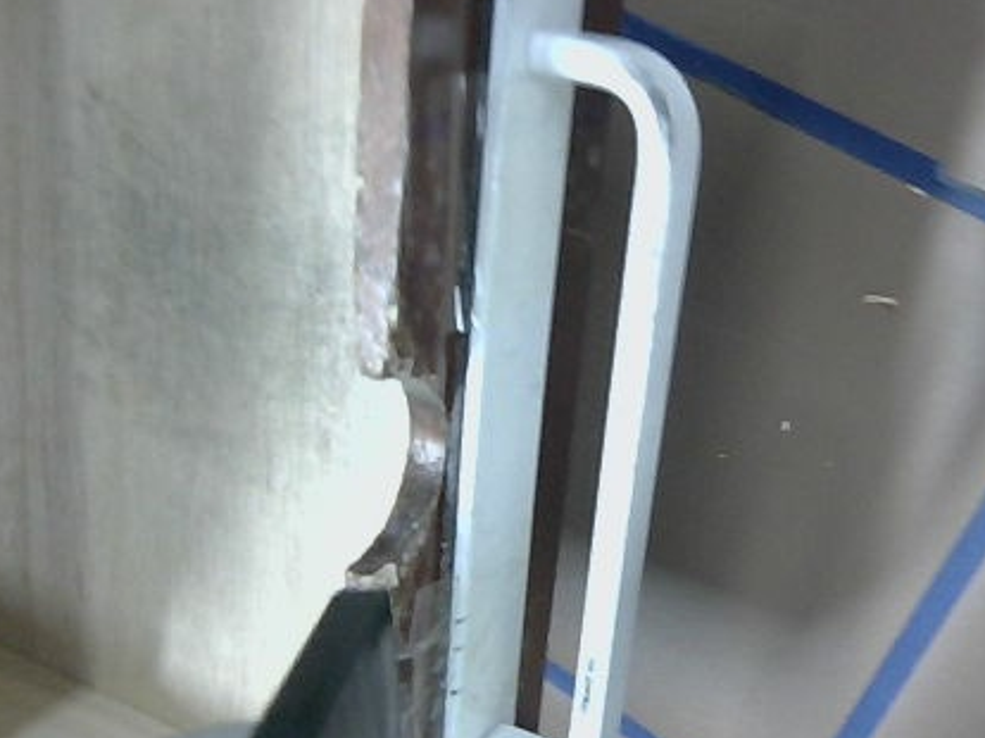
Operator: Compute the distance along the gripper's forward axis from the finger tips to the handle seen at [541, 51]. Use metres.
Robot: 0.050 metres ahead.
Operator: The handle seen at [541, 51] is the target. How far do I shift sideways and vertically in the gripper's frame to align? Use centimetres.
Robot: Move the gripper 3.1 centimetres left and 8.0 centimetres up.
